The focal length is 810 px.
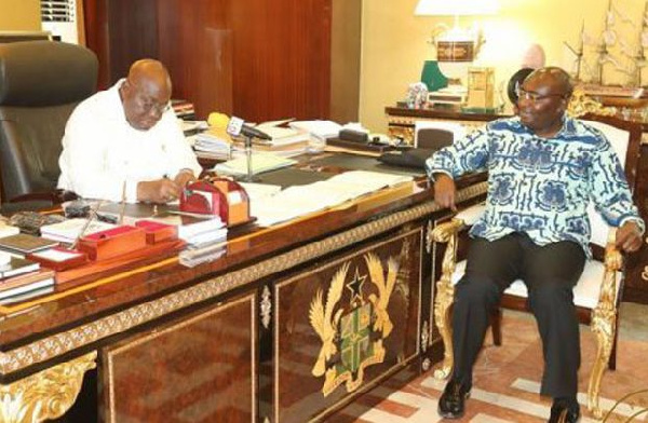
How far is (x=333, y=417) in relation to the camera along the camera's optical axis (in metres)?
2.29

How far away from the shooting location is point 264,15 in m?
4.29

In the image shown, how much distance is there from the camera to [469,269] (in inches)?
97.6

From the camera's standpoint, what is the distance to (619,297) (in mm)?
2635

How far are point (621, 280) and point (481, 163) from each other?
0.58 metres

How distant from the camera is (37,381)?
141 centimetres

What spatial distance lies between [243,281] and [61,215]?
0.49 meters

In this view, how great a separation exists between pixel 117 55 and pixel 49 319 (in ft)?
11.0

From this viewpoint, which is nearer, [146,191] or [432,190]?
[146,191]

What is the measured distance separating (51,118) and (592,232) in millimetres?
1895

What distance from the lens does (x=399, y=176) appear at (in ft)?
8.54

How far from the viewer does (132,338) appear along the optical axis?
1.59 m

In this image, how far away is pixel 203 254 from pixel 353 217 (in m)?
0.55

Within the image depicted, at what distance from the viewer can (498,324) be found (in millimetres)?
3080

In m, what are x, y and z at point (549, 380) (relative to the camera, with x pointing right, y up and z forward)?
(0.64, -0.48, 2.31)

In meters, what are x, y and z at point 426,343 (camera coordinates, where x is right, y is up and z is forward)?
(0.35, -0.45, 2.76)

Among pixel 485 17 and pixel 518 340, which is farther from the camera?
pixel 485 17

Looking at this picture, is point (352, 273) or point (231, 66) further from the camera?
point (231, 66)

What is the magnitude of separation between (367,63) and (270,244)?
2.87 metres

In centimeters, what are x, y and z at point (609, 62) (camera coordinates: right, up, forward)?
(136, 71, 386)

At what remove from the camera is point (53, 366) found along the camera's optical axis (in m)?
1.44

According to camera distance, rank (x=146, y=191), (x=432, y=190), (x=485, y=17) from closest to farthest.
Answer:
1. (x=146, y=191)
2. (x=432, y=190)
3. (x=485, y=17)

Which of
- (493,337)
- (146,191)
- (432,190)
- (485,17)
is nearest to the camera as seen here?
(146,191)
